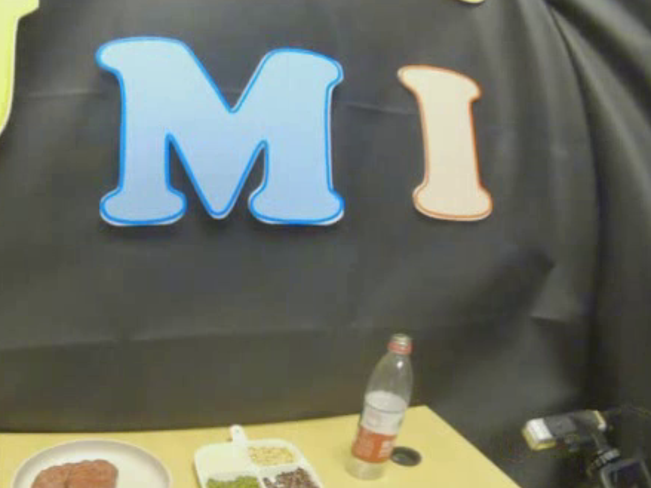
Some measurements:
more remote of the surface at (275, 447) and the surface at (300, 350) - the surface at (300, 350)
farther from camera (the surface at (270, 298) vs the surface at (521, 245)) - the surface at (521, 245)
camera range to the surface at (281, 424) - 0.744 m
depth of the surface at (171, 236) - 0.637 m
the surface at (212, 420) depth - 0.720 m
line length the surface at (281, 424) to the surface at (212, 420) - 0.118 m
